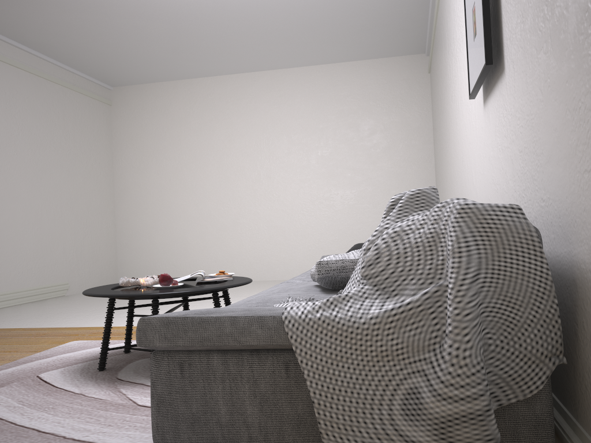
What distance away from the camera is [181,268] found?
8.06m

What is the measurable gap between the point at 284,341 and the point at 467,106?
8.08ft

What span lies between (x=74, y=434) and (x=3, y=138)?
5.35 metres

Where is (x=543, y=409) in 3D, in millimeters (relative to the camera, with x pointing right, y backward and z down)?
(557, -1248, 459)

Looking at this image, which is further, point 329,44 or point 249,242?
point 249,242

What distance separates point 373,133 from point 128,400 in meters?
5.94

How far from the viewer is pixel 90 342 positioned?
354 cm

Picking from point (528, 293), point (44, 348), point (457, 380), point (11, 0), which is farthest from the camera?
point (11, 0)

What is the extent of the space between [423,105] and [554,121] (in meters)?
6.25

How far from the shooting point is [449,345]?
3.85 ft

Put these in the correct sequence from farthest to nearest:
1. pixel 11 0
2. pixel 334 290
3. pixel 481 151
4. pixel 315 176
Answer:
pixel 315 176 > pixel 11 0 > pixel 481 151 > pixel 334 290

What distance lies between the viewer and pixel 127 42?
647 centimetres

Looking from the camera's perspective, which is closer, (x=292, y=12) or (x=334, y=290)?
(x=334, y=290)

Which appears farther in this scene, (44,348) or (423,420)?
(44,348)

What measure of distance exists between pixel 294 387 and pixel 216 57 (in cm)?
656

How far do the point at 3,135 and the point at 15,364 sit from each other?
405 centimetres

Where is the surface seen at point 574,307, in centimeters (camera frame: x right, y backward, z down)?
(66, -130, 22)

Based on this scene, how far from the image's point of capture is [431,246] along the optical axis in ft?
4.36

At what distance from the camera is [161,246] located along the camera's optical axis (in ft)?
26.7

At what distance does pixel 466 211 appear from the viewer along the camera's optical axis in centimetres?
127

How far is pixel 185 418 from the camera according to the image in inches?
55.7

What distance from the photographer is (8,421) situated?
204cm

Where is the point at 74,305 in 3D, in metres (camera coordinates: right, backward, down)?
(-2.78, -5.89, 0.96)
